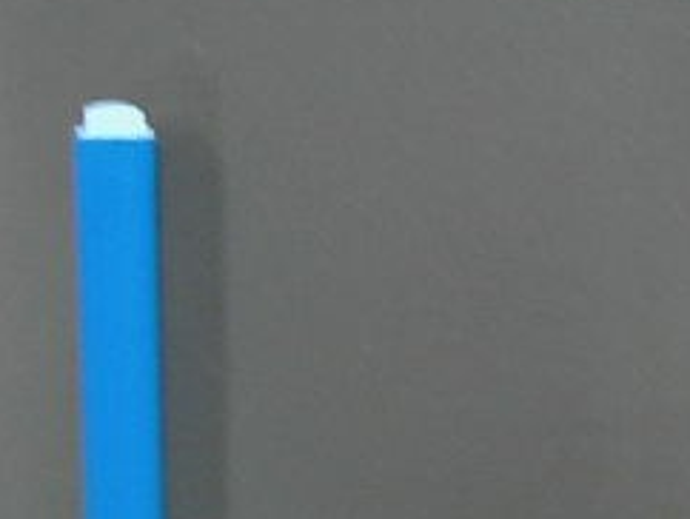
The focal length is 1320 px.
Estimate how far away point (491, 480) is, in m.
0.253
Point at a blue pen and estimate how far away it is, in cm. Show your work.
Position in the image: (115, 141)
Edge pixels: (85, 455), (162, 453)
Size in pixels = √((162 - 85)² + (455 - 453)²) = 77 px
Physical size ≈ 1.4 cm
Depth = focal length · physical size / size in pixels = 1320 · 1.4 / 77 = 24.0 cm
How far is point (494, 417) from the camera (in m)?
0.253
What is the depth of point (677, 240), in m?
0.250
